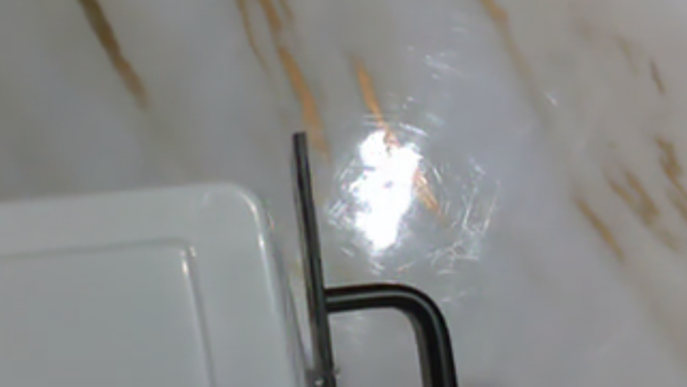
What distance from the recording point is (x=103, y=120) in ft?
1.243

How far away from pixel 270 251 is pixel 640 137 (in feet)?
0.822

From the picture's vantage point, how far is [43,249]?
17.1 cm

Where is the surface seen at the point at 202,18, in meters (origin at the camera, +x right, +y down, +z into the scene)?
(-0.056, -0.069, 0.386)

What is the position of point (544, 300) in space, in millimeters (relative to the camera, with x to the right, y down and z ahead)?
(78, 42, 378)

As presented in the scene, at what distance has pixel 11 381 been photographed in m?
0.168

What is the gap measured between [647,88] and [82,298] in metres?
0.282

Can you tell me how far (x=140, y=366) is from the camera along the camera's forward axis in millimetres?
170

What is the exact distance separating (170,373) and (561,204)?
0.244 metres

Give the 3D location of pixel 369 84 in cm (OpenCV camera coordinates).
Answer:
(1.0, -4.3, 38.6)

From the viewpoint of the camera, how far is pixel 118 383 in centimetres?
16.9

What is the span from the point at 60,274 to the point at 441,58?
24.5 cm

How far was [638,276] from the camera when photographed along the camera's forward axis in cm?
38.1

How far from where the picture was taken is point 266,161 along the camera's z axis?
380mm

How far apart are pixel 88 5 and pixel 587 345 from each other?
0.236 m

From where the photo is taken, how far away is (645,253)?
0.382m

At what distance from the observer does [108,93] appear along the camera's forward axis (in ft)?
1.248

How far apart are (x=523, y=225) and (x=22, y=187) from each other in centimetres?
19.6

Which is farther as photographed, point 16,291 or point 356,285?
point 356,285

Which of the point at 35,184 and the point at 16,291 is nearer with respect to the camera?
the point at 16,291
